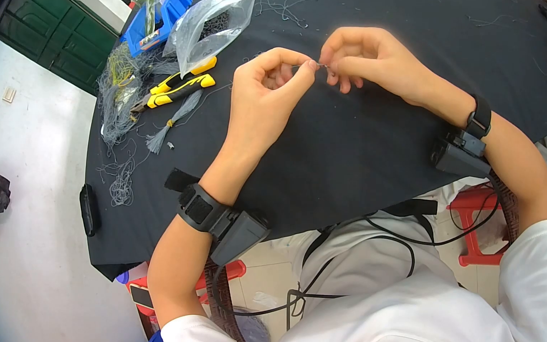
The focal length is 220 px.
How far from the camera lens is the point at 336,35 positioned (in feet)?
0.594

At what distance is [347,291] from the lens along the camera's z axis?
0.283 meters

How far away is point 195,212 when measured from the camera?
190mm

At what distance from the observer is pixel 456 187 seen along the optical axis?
61.5cm

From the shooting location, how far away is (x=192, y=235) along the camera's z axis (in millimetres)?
199

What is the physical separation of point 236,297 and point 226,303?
816 mm

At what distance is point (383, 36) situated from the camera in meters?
0.155

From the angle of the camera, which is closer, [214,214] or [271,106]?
[271,106]

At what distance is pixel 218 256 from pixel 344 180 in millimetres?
153

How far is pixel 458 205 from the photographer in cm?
66.2

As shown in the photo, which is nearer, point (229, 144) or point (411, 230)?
point (229, 144)

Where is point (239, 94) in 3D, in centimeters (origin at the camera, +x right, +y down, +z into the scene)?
(-3.0, -6.7, 18.3)

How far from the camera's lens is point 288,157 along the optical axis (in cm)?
24.1

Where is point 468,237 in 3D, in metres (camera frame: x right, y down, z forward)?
(0.797, 0.274, 0.603)

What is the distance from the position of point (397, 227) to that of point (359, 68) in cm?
29.5

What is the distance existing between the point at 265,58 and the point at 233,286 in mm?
1086

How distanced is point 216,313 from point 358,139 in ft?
1.097

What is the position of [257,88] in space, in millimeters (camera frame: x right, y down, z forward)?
(-15, -71, 179)

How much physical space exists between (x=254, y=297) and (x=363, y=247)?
84.2cm

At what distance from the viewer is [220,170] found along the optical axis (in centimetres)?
18.9

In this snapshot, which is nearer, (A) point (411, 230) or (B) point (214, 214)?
(B) point (214, 214)
